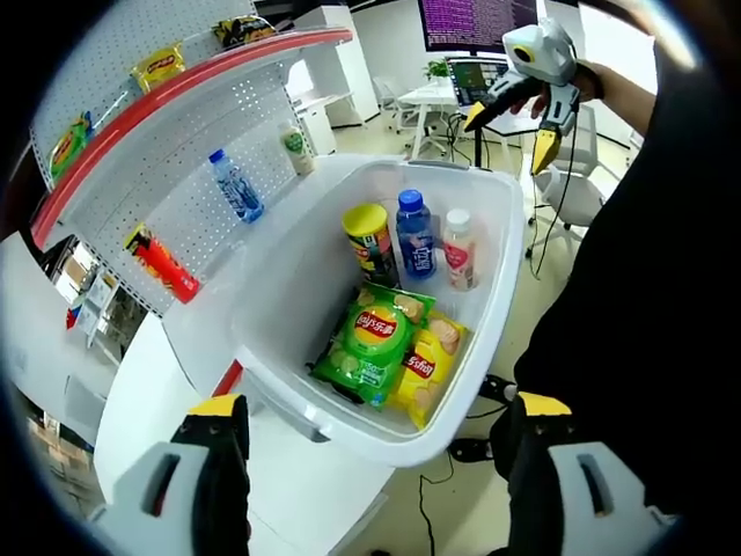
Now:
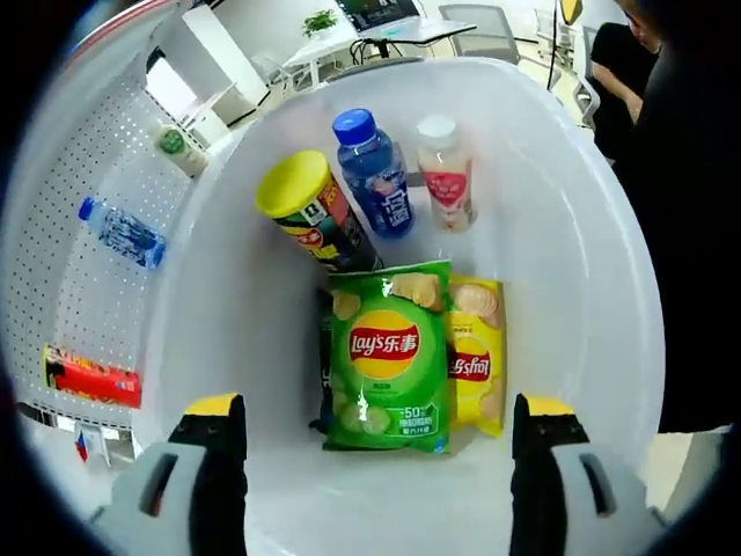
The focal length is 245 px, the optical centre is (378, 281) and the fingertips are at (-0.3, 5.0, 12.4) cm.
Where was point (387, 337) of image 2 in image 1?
[378, 322]
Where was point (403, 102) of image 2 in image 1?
[447, 192]
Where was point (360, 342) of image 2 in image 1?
[363, 319]
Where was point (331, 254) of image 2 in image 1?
[370, 267]
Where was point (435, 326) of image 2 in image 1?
[408, 329]
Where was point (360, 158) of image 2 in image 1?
[408, 220]
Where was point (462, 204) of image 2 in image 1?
[463, 271]
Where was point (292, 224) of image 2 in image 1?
[356, 241]
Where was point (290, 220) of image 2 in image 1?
[355, 239]
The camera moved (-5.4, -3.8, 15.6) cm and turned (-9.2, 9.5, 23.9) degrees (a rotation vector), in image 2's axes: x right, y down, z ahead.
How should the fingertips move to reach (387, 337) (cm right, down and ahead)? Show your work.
Same point in image 1: (378, 322)
Lens distortion: small
Corrected for the turn = (378, 322) rotated by (9.2, -9.5, -23.9) degrees = (347, 288)
Parallax in y = 288 - 337 = -49 px
Pixels from centre = 288 - 281 = 7 px
Depth = (focal length * move down - pixels from centre * move ahead) / parallax = (245 * (-3.8) - 7 * 15.6) / (-49) = (-931 - 109.2) / (-49) = -1040.2 / (-49) = 21.2 cm
Right of the camera = (x - centre x) * depth / focal length = (387 - 378) * 21.2 / 245 = 0.8 cm
Down from the camera = (y - centre y) * depth / focal length = (337 - 281) * 21.2 / 245 = 4.8 cm
From the fingertips = (right, down, depth) - fingertips = (0.8, 4.8, 21.2) - (-0.3, 5.0, 12.4) = (1.1, -0.2, 8.8) cm
Between the fingers? no
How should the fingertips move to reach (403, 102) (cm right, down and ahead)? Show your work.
Same point in image 1: (447, 192)
Lens distortion: noticeable, but triangulation still works here
Corrected for the turn = (447, 192) rotated by (9.2, -9.5, -23.9) degrees = (357, 134)
Parallax in x = 357 - 403 = -46 px
Pixels from centre = 357 - 378 = -21 px
Depth = (focal length * move right - pixels from centre * move ahead) / parallax = (245 * (-5.4) - (-21) * 15.6) / (-46) = (-1323 - (-327.6)) / (-46) = -995.4 / (-46) = 21.6 cm
Right of the camera ~ 2.7 cm
Down from the camera ~ -19.7 cm
From the fingertips = (right, down, depth) - fingertips = (2.7, -19.7, 21.6) - (-0.3, 5.0, 12.4) = (3.0, -24.7, 9.2) cm
Between the fingers? no
